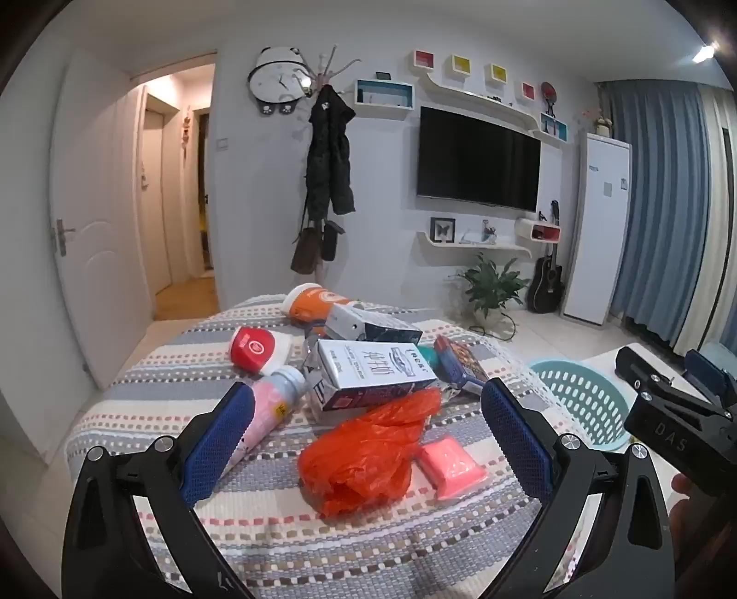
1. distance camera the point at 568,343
70.2 in
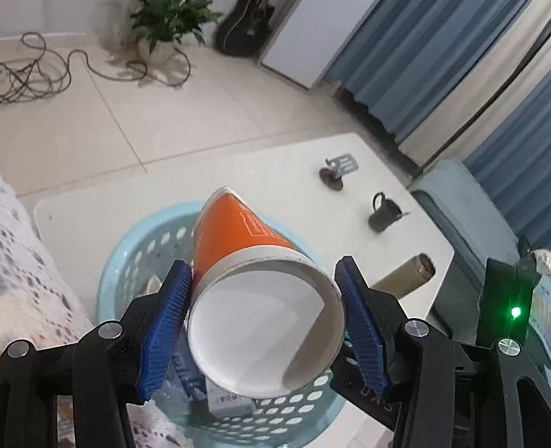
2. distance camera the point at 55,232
17.9 in
